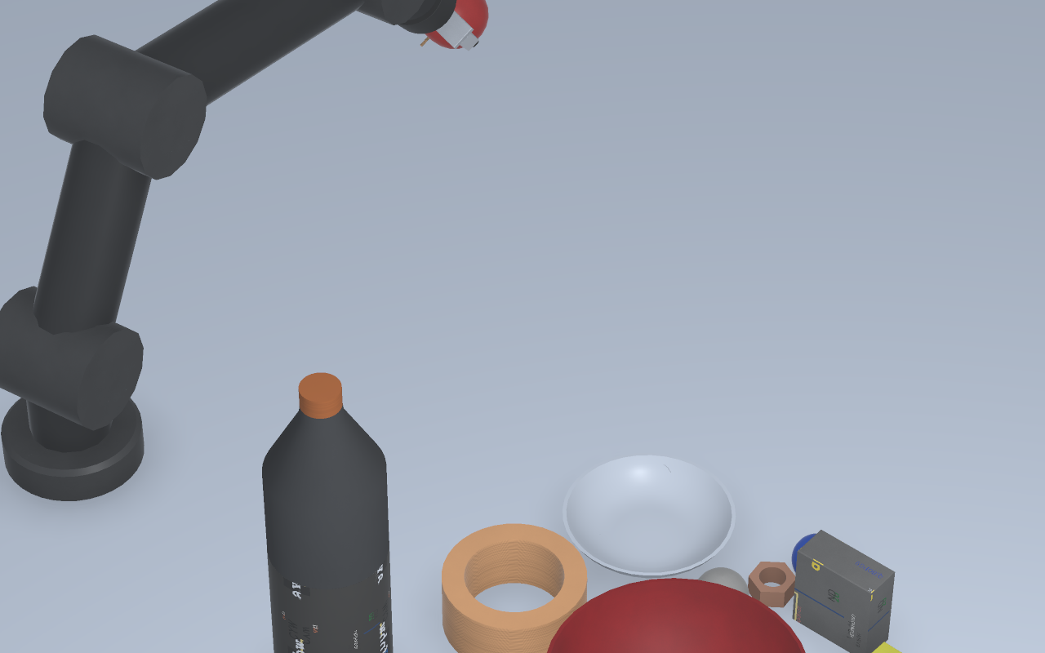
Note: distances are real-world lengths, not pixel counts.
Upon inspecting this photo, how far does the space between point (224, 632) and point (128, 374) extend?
8.83 inches

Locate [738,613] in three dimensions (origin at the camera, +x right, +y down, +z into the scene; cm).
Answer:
(16.1, 21.4, 267.3)

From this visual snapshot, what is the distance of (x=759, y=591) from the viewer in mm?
2733

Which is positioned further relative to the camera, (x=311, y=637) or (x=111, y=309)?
(x=111, y=309)

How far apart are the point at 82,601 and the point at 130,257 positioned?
0.878 ft

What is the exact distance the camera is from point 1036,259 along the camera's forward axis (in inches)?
119.83

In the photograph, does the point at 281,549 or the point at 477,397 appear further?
the point at 477,397

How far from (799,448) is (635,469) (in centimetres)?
14.1

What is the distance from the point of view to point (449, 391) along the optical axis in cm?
292.1

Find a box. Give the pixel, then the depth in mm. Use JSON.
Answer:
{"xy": [842, 594], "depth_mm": 2674}

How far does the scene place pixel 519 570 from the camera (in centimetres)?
275.2

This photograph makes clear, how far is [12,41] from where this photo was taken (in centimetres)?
326.6

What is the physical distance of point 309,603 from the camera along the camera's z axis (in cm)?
255.6

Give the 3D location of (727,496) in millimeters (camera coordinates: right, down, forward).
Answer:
(160, 133, 2793)

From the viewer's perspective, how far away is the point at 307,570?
2.533 meters

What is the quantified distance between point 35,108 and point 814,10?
28.32 inches

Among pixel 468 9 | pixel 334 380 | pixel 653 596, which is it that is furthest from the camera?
pixel 468 9

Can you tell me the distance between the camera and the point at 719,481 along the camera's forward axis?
2.805m

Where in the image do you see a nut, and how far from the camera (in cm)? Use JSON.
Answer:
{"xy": [771, 575], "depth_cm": 275.8}
